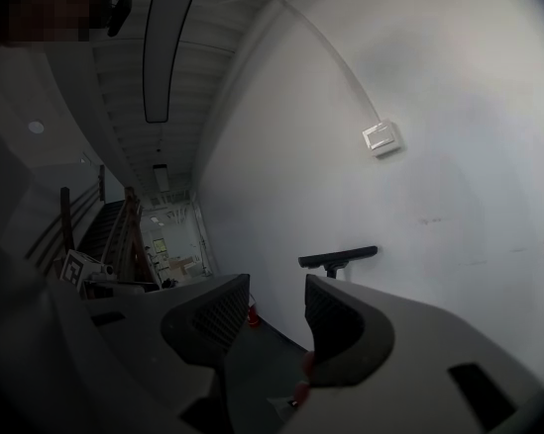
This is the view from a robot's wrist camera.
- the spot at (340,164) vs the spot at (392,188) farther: The spot at (340,164)
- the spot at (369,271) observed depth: 48.7 centimeters
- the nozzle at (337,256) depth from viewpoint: 43.7 centimeters
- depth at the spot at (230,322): 7.9 centimeters
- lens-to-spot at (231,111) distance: 103.8 centimeters
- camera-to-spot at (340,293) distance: 7.1 centimeters
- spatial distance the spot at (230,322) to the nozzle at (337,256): 42.8 centimeters
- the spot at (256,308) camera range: 169.7 centimeters
